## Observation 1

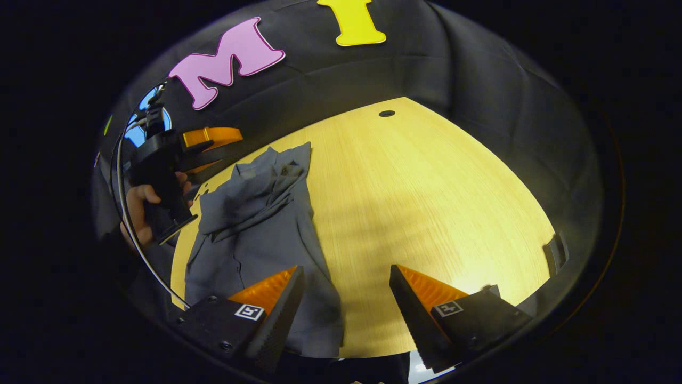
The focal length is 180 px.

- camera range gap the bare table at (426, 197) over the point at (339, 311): 7 cm
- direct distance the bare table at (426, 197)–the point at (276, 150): 54 cm
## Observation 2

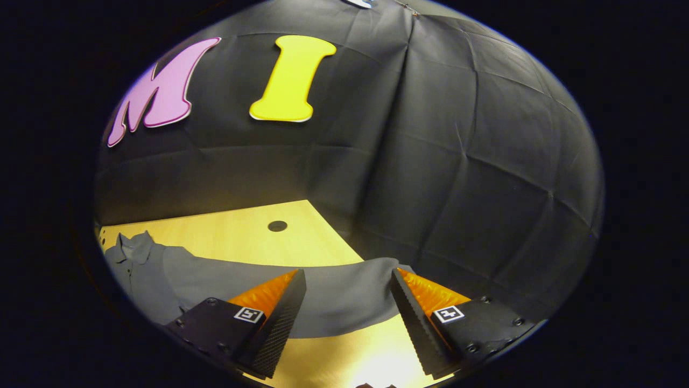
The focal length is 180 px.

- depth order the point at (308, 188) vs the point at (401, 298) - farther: the point at (308, 188)
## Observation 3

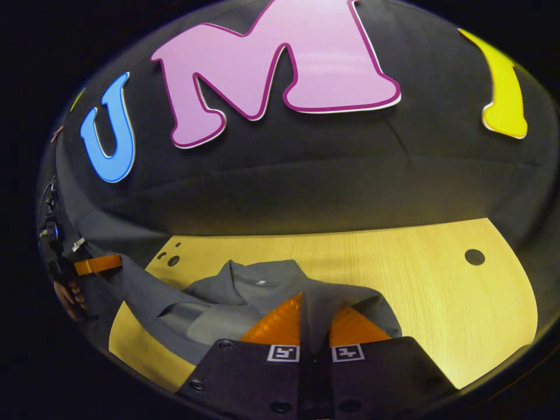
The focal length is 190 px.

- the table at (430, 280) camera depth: 24 cm
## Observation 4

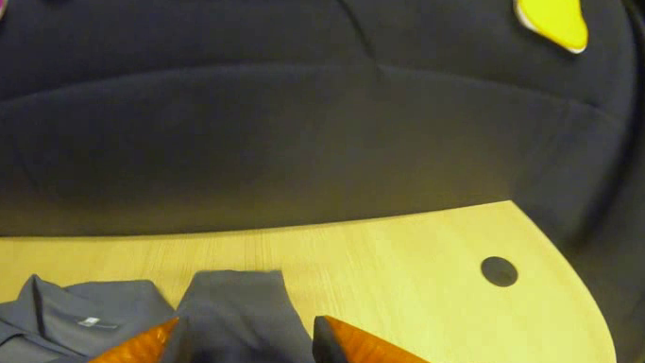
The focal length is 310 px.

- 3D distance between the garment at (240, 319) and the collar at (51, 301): 22 cm
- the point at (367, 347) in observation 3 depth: 5 cm
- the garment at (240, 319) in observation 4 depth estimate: 24 cm
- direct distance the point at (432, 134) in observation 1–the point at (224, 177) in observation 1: 81 cm
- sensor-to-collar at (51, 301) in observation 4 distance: 20 cm
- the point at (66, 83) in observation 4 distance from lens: 16 cm
